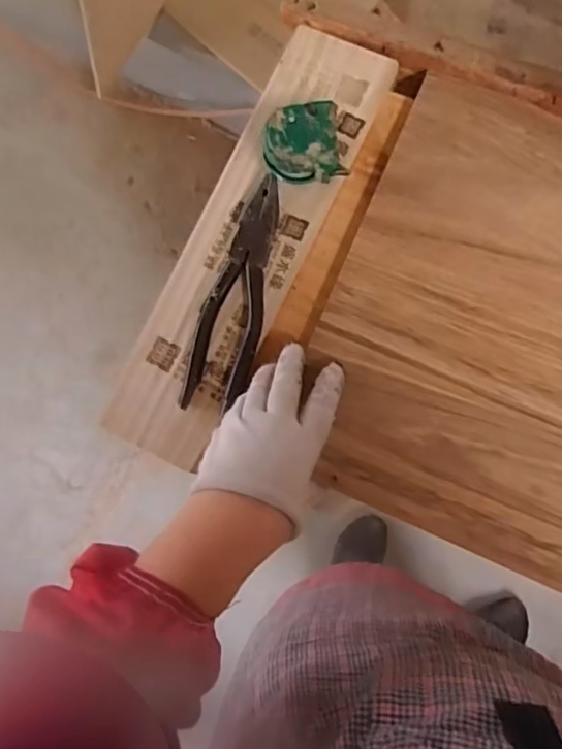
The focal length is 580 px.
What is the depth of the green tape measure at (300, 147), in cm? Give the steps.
Opposite edges: (262, 146), (340, 147)
Real size ≈ 6.0 cm
Size in pixels = √((340 − 262)² + (147 − 146)²) = 78 px
Distance from the camera = focal length × real size / size in pixels = 580 × 6.0 / 78 = 44.6 cm
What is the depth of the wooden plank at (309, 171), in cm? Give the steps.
Opposite edges: (349, 41), (147, 451)
Real size ≈ 36.5 cm
Size in pixels = √((349 − 147)² + (451 − 41)²) = 457 px
Distance from the camera = focal length × real size / size in pixels = 580 × 36.5 / 457 = 46.3 cm
